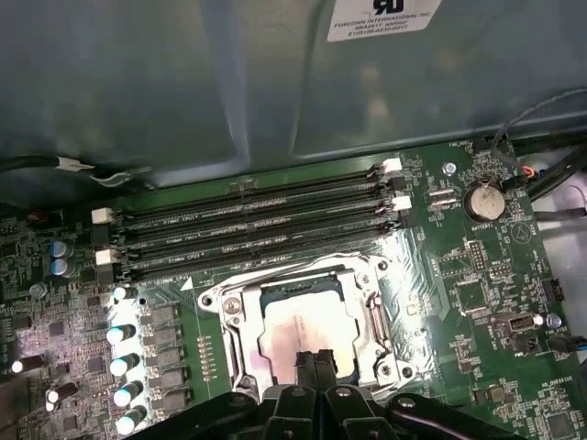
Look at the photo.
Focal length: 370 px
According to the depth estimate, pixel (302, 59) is 11.1 centimeters from the camera.
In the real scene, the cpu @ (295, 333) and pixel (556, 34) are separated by 16.0 centimeters, point to point.
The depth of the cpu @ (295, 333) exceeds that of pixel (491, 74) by 3.5 centimeters.
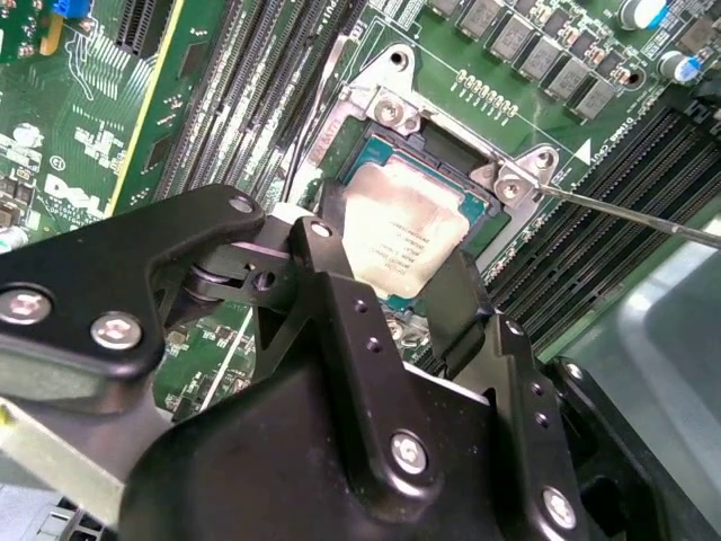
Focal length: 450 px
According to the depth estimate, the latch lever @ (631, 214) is 10.9 centimeters from the camera.
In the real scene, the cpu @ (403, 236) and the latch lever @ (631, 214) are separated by 6.6 centimeters, point to point.
